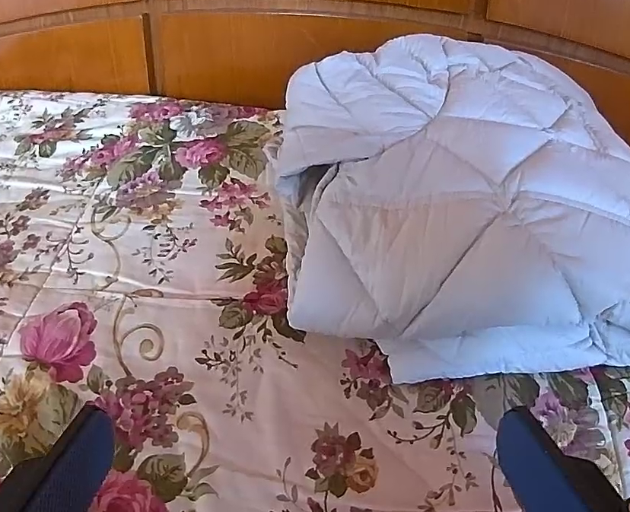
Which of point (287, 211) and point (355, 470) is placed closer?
point (355, 470)

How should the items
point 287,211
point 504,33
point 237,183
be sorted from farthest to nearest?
1. point 504,33
2. point 237,183
3. point 287,211

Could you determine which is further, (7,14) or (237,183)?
(7,14)

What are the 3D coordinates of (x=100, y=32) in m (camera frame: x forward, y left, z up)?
(0.528, 0.282, 0.301)

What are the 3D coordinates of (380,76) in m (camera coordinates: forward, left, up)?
(0.344, -0.051, 0.140)

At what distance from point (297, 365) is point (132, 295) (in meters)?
0.13

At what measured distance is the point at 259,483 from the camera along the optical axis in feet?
0.71

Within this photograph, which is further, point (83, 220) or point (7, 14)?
point (7, 14)

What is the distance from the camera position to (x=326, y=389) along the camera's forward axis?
0.27m

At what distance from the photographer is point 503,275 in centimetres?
22.5

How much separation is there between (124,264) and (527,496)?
0.32 meters

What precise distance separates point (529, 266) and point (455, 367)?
0.07 metres

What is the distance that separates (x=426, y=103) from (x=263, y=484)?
0.27 metres

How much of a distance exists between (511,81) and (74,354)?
0.39m

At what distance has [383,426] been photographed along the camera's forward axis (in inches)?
9.75

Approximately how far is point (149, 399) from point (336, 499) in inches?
4.68

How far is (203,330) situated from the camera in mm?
294

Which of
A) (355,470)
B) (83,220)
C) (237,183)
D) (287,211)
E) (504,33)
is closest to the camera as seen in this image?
(355,470)

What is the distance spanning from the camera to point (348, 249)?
25.1cm

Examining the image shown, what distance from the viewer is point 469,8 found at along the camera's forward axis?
47.7 centimetres

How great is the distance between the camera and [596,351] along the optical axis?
0.25m

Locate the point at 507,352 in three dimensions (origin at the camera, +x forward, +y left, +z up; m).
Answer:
(0.254, -0.112, -0.055)

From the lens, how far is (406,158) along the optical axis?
277 mm
